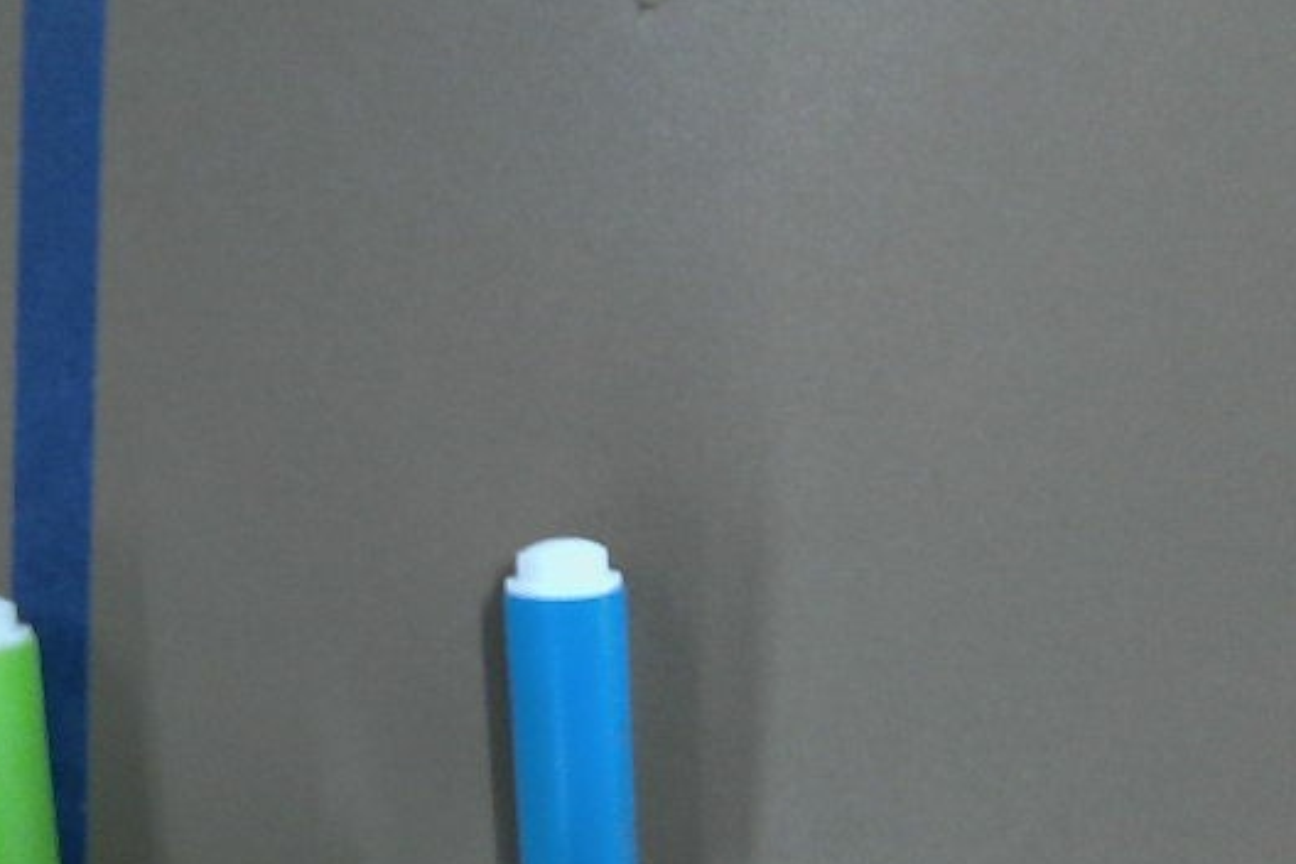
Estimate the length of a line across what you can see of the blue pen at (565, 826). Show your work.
Real size ≈ 1.5 cm
Endpoints: (520, 828), (635, 823)
Apparent size = √((635 - 520)² + (828 - 823)²) = 115 px
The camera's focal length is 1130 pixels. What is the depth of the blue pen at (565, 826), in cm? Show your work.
Distance from the camera = focal length × real size / apparent size = 1130 × 1.5 / 115 = 14.7 cm
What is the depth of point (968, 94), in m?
0.156
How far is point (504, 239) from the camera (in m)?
0.151
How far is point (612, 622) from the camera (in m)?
0.144
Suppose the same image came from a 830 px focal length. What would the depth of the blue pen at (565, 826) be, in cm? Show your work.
Distance from the camera = focal length × real size / apparent size = 830 × 1.5 / 115 = 10.8 cm
